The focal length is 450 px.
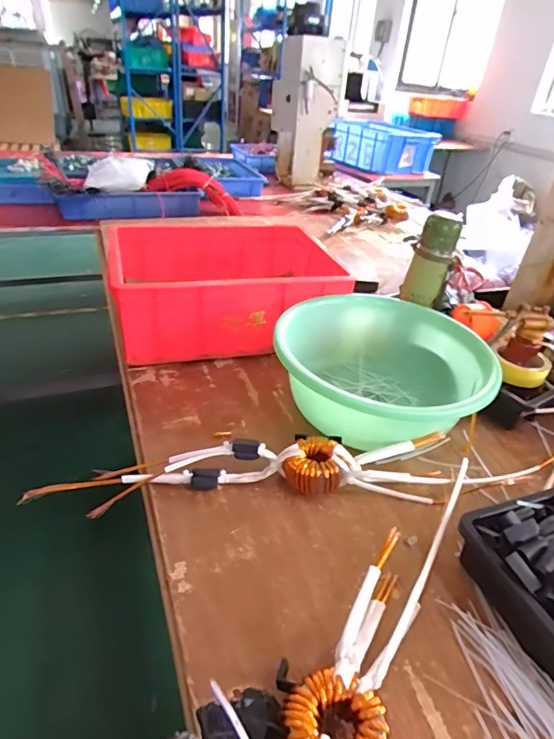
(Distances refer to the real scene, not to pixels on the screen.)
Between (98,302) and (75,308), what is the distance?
11.7 cm

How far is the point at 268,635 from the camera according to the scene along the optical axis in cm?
41.0

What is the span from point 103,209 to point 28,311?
118.8 cm

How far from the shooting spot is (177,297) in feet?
2.22

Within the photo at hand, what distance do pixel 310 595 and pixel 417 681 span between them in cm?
11.4

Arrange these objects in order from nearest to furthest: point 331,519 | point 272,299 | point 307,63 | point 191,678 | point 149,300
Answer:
1. point 191,678
2. point 331,519
3. point 149,300
4. point 272,299
5. point 307,63

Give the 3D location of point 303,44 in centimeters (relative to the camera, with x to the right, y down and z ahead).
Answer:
(8.5, -105.4, 146.9)

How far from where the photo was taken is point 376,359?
0.78 meters

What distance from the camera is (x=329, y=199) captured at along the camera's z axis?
1553 mm

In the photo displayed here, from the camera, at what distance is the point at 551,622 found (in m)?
0.39

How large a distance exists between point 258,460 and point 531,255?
2.317 feet

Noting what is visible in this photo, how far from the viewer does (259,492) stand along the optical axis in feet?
1.79

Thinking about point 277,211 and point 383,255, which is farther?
point 277,211

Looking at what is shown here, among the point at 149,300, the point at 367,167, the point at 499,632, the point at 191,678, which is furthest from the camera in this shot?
the point at 367,167

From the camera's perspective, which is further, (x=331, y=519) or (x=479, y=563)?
(x=331, y=519)

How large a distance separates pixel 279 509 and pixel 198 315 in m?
0.33

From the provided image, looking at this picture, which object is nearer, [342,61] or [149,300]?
[149,300]

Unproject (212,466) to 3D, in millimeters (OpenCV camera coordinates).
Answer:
(-77, 117, 544)

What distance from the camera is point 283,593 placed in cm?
44.3

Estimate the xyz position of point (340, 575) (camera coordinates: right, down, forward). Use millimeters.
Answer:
(65, 212, 466)

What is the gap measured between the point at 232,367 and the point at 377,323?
25.5 centimetres

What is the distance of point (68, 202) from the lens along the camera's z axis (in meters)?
1.20

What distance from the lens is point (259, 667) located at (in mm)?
388
